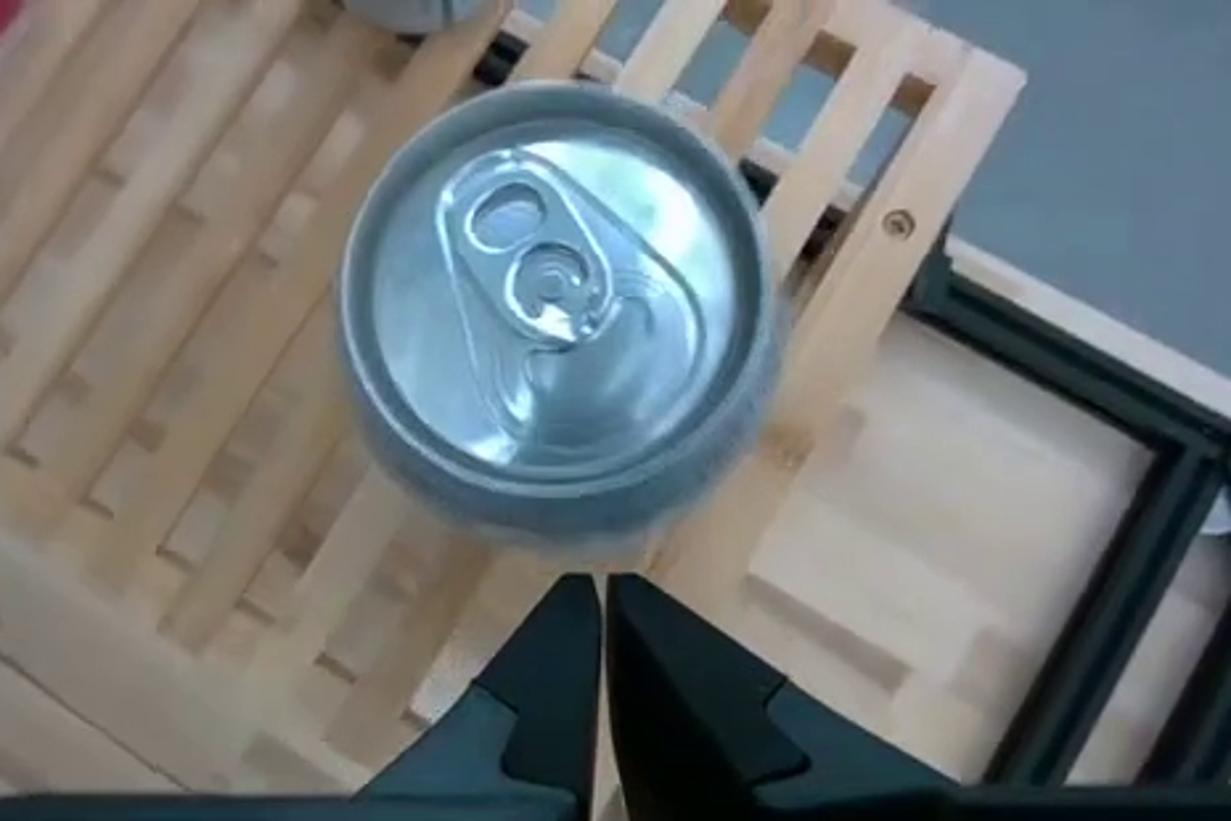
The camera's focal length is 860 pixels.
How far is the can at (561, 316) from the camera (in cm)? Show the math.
Physical size ≈ 6.1 cm
Edges: (561, 83), (561, 544)
Size in pixels = 544 − 83 = 461 px
Depth = focal length × physical size ÷ size in pixels = 860 × 6.1 ÷ 461 = 11.4 cm
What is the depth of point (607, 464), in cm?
10.7
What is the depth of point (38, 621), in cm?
40.4
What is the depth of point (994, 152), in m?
1.249
